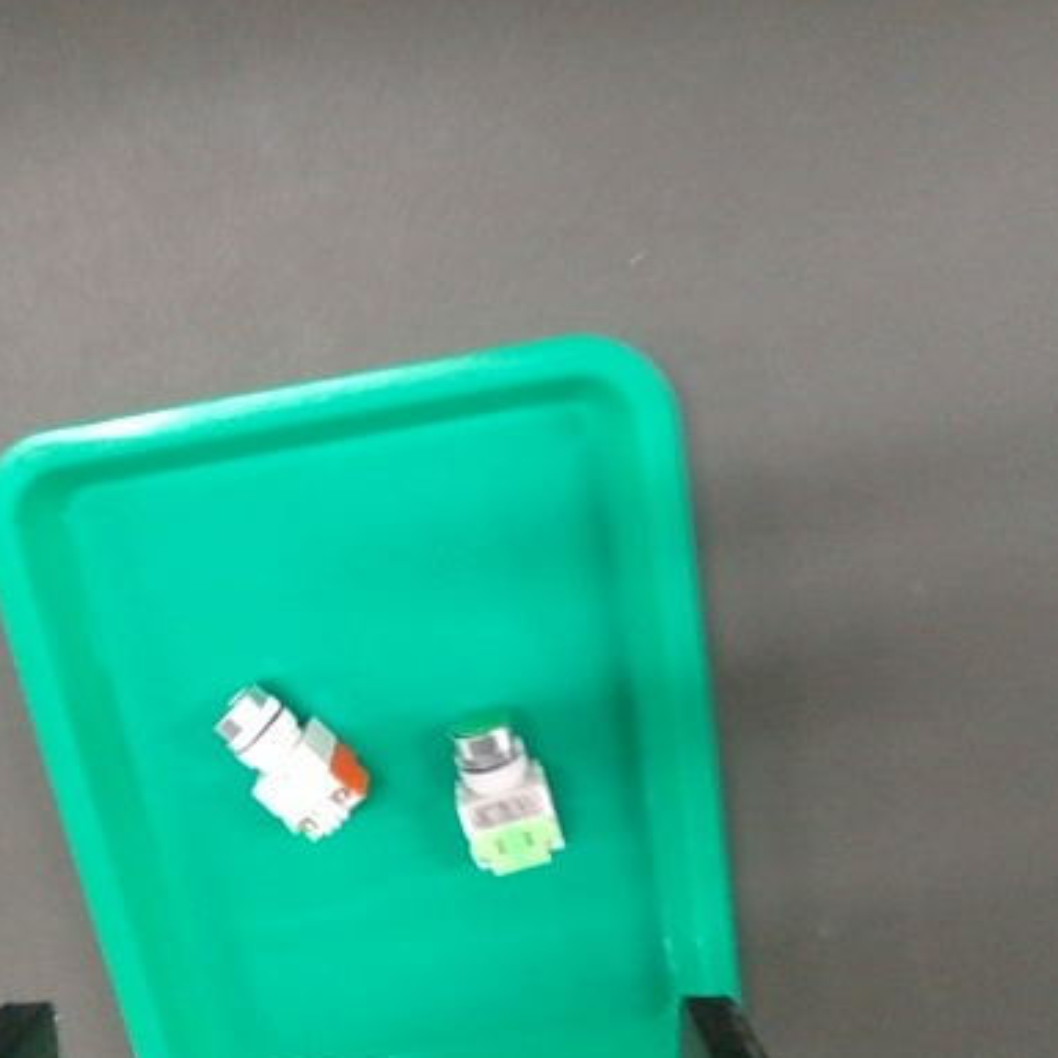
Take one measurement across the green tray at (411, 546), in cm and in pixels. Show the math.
Actual size ≈ 26.2 cm
Edges: (63, 819), (708, 701)
Apparent size = √((708 − 63)² + (819 − 701)²) = 656 px
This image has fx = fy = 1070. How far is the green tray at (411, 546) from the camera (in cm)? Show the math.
Depth = focal length × actual size ÷ apparent size = 1070 × 26.2 ÷ 656 = 42.7 cm
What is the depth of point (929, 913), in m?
0.48
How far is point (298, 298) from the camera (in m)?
0.40
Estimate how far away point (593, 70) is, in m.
0.38
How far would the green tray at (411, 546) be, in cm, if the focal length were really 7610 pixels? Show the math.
Depth = focal length × actual size ÷ apparent size = 7610 × 26.2 ÷ 656 = 303.9 cm
